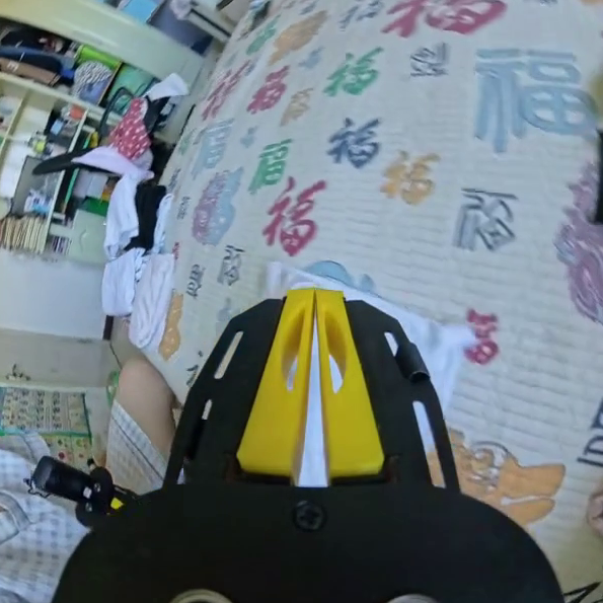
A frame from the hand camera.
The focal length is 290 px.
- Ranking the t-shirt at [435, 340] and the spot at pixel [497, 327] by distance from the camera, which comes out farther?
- the t-shirt at [435, 340]
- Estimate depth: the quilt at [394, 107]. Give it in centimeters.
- roughly 32 cm
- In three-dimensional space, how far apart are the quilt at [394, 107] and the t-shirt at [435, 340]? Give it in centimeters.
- roughly 30 cm
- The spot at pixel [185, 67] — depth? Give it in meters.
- roughly 1.94 m
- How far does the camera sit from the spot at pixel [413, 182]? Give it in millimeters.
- roughly 295 mm
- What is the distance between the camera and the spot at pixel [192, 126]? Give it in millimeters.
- roughly 864 mm
